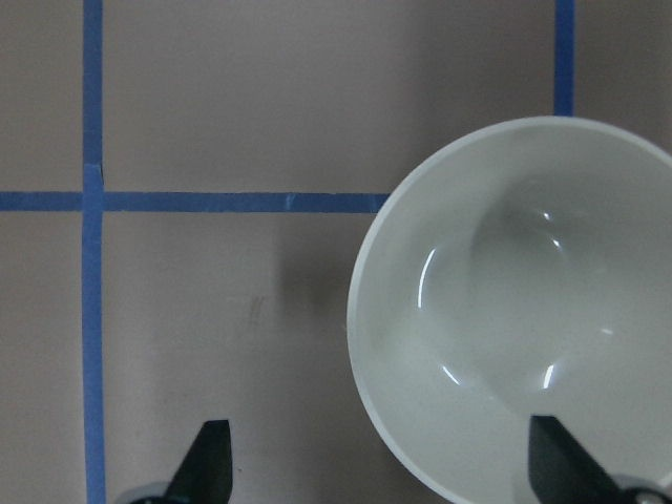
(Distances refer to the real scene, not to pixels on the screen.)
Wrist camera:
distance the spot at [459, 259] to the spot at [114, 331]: 17.5 centimeters.
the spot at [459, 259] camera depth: 23.7 centimeters.
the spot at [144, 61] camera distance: 23.8 centimeters.
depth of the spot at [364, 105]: 24.1 centimeters.
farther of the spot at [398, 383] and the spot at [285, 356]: The spot at [285, 356].
